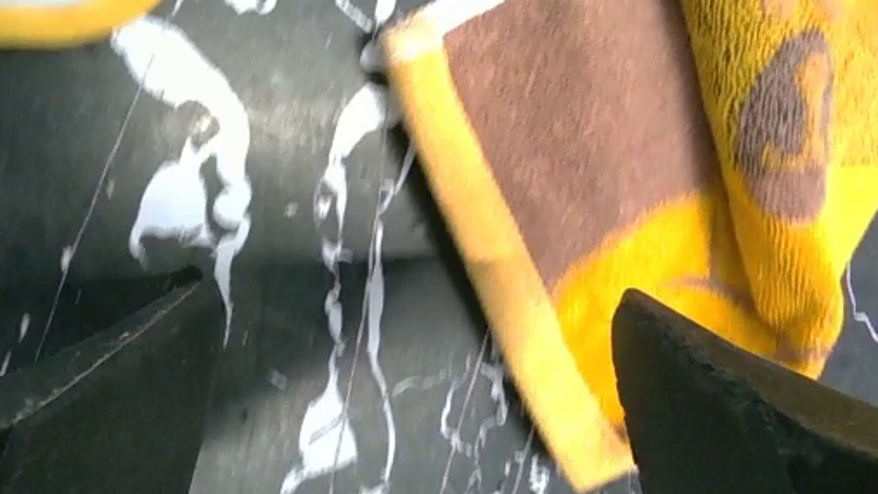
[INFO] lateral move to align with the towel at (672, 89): 6 cm to the right
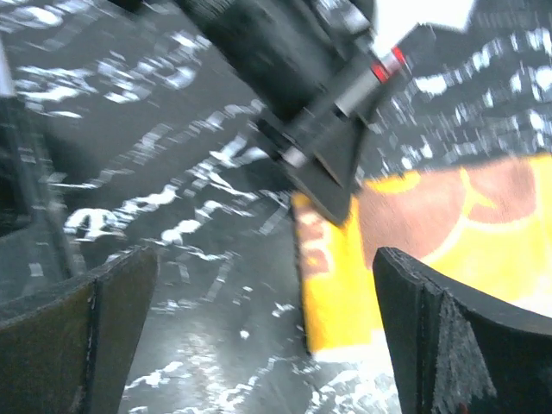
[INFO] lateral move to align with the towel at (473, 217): 16 cm to the right
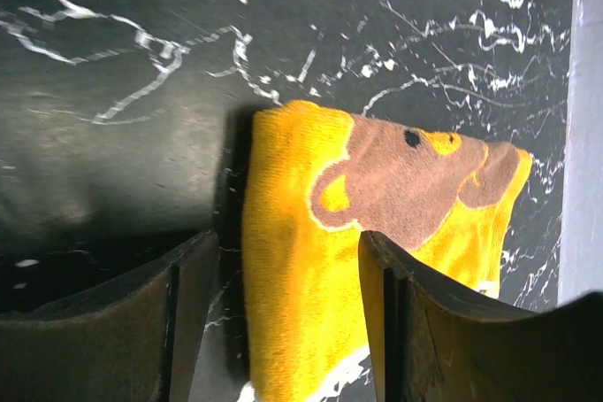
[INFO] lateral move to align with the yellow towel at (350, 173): 3 cm to the right
